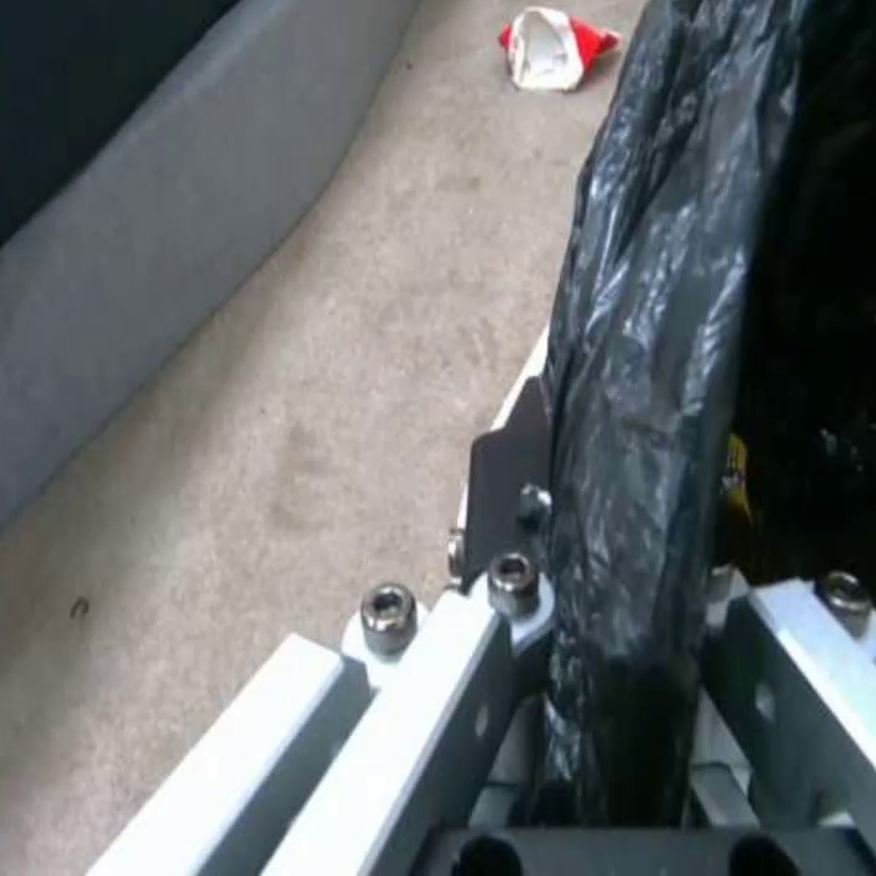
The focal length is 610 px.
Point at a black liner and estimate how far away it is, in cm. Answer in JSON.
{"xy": [664, 351], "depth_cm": 9.3}
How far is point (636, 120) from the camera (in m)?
0.115
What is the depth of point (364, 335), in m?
0.616
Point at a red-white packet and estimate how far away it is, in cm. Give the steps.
Location: (550, 46)
Edges: (501, 33), (590, 70)
Apparent span = sqrt((590 - 501)^2 + (70 - 33)^2) = 96 px
Actual span ≈ 12.1 cm
Depth = focal length * actual span / apparent span = 610 * 12.1 / 96 = 76.9 cm
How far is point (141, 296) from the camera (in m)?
0.587
